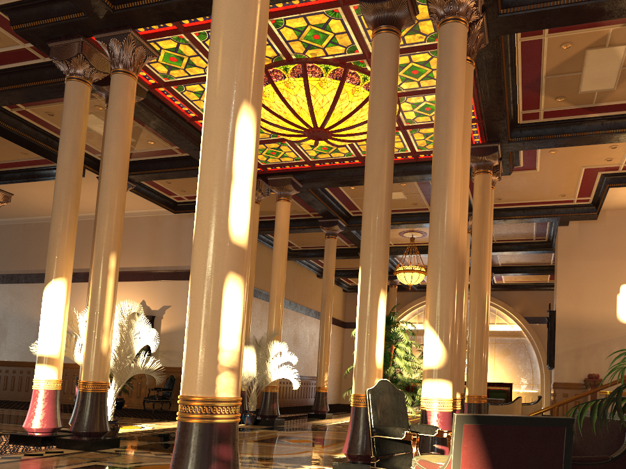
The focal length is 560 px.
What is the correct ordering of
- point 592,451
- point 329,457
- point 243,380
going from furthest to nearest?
1. point 243,380
2. point 329,457
3. point 592,451

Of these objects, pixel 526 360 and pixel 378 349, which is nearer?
pixel 378 349

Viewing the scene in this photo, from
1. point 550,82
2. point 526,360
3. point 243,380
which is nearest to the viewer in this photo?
point 550,82

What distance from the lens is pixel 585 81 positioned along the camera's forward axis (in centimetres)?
954

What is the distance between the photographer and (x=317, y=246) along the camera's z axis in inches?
841

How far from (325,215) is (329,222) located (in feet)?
1.16

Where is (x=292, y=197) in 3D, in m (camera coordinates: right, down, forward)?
(-0.57, -1.01, 16.21)

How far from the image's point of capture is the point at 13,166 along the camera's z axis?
15.4m

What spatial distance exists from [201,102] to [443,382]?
7.59 metres

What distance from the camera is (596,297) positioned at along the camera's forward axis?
1518 centimetres

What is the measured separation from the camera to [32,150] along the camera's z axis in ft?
44.3

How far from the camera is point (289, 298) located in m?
22.9

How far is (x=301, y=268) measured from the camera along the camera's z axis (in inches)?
955

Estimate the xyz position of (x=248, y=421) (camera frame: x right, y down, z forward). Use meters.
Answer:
(-1.43, 4.19, 12.16)

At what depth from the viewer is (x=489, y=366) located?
85.4 feet

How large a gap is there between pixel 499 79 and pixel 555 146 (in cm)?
287

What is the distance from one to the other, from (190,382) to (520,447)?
1841 millimetres

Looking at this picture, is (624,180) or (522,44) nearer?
(522,44)

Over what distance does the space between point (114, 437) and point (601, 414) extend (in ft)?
23.0

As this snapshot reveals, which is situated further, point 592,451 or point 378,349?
point 378,349

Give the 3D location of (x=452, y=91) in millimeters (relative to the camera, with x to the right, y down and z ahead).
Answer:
(1604, -1644, 6782)

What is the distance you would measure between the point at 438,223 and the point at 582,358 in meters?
11.1

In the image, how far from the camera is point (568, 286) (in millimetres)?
15543
